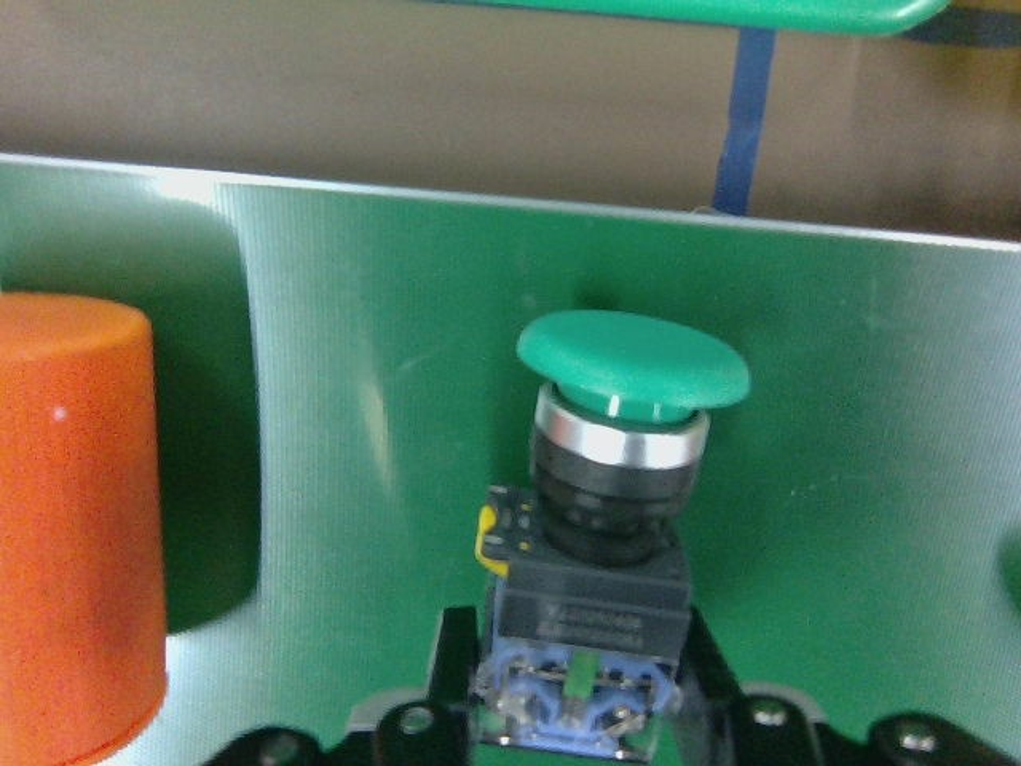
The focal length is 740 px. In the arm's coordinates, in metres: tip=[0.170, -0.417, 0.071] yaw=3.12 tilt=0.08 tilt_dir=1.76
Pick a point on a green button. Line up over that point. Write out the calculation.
Green button: pixel (616, 481)
Going straight down, the gripper lands at: (568, 650)
Error right in the image ≈ 0.006 m
Error up in the image ≈ 0.047 m
Image right, in the arm's axes = (cos(yaw), sin(yaw)) = (cos(3.12), sin(3.12)) = (-1.000, 0.022)
Image up, in the arm's axes = (-sin(yaw), cos(yaw)) = (-0.022, -1.000)
Move = error right × image right + error up × image up = 0.006 × (-1.000, 0.022) + 0.047 × (-0.022, -1.000) = (-0.007, -0.047) m
New position = tip + move = (0.170, -0.417) + (-0.007, -0.047) = (0.163, -0.464) m
Length of the move = √((-0.007)² + (-0.047)²) = 0.048 m
Lined up already (within 0.02 m)? 0.048 ≥ 0.02, so no
